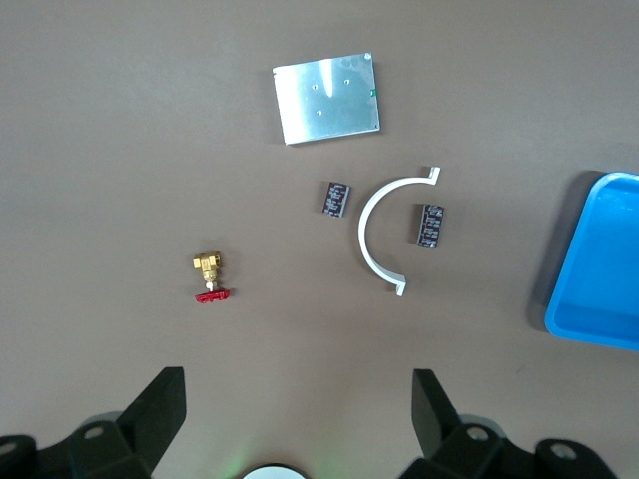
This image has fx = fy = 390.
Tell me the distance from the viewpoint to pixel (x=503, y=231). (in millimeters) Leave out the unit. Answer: 596
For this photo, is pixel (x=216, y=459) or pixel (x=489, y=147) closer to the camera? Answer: pixel (x=489, y=147)
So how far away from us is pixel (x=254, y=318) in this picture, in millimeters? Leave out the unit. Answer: 632
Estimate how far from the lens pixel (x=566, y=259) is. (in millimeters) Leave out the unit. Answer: 577
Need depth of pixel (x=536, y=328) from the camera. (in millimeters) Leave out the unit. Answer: 637
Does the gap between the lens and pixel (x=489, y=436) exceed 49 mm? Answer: Yes
